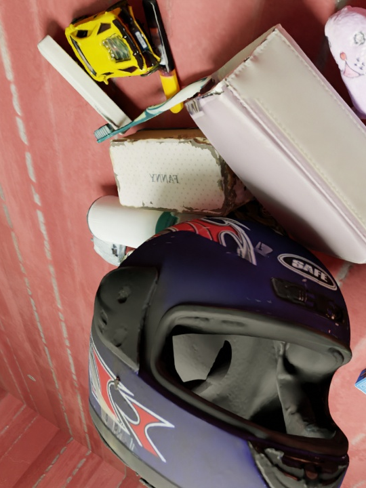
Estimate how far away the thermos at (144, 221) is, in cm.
80.2
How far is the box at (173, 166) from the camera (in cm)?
69.2
